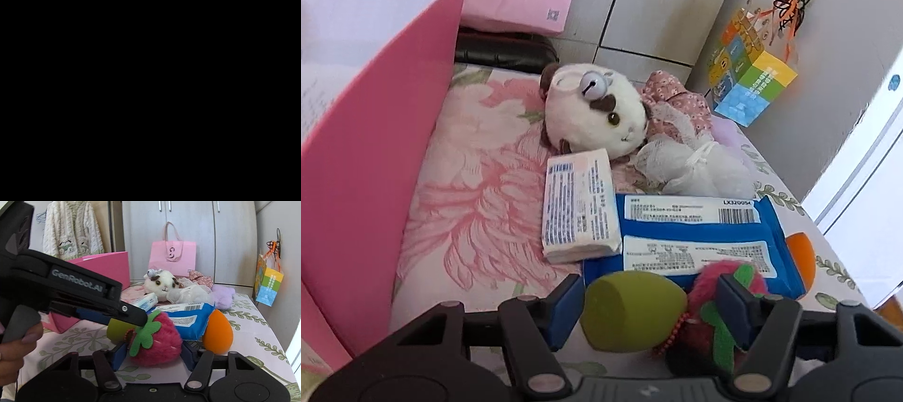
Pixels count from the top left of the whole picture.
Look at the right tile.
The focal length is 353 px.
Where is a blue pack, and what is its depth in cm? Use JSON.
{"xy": [700, 239], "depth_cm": 21.3}
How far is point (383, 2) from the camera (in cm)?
20.9
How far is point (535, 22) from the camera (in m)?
0.714
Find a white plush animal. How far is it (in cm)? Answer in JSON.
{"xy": [592, 116], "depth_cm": 23.3}
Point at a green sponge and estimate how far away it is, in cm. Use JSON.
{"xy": [634, 312], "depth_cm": 14.6}
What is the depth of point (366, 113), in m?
0.086
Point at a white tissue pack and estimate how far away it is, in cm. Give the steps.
Pixel: (580, 206)
Edge pixels: (542, 212), (616, 201)
Span in the image = √((616 - 542)² + (212 - 201)²) = 75 px
Actual span ≈ 4.2 cm
Depth = focal length × actual span / span in the image = 353 × 4.2 / 75 = 19.8 cm
